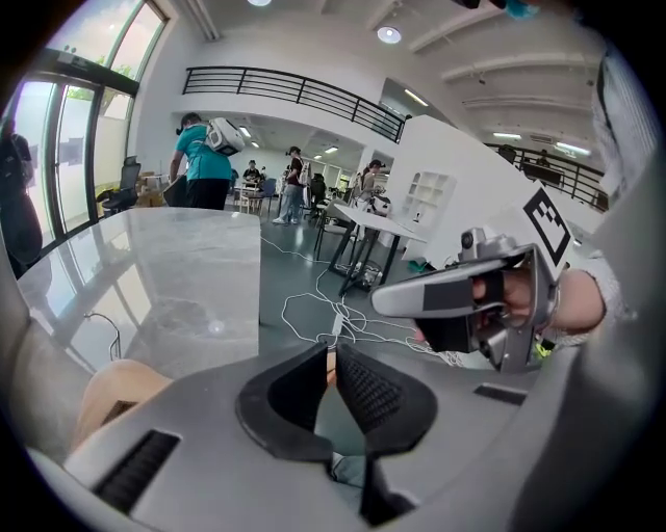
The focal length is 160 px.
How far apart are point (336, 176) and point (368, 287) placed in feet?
17.648

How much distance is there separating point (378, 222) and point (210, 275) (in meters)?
1.253

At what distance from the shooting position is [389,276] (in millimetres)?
2242

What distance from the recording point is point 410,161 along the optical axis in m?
3.428

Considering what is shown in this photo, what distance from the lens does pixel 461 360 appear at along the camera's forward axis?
101.9 cm

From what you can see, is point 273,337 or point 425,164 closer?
point 273,337

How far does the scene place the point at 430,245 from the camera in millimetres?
3055

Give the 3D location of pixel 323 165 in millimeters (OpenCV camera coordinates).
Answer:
(-303, -3816, 5428)

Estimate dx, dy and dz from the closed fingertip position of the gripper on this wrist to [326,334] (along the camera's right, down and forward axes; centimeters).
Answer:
(-4.3, 45.3, 98.9)

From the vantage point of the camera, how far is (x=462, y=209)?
2392 mm

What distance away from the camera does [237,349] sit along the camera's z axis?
15.2cm

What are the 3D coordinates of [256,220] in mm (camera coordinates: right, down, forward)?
(-284, -170, 556)

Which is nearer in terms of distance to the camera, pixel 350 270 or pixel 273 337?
pixel 273 337

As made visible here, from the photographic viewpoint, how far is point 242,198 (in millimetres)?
3350

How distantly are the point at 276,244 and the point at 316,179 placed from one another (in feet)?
6.996

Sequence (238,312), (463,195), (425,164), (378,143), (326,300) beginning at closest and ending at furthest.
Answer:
(238,312) → (326,300) → (463,195) → (425,164) → (378,143)

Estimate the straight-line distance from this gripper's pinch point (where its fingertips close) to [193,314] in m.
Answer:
0.203

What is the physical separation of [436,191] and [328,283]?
2945 millimetres

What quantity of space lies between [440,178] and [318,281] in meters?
3.162

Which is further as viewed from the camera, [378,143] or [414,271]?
[378,143]

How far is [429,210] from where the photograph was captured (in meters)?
2.933

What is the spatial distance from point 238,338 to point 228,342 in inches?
0.53

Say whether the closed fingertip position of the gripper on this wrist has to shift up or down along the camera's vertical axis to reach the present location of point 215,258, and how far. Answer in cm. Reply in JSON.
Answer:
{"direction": "up", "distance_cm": 6.8}

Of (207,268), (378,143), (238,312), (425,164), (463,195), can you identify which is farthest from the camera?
(378,143)

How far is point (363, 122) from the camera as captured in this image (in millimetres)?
3622

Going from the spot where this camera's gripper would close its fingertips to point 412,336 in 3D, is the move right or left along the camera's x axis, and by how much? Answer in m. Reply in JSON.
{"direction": "right", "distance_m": 0.742}

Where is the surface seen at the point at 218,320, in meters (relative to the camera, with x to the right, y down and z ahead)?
(-0.149, 0.073, 0.175)
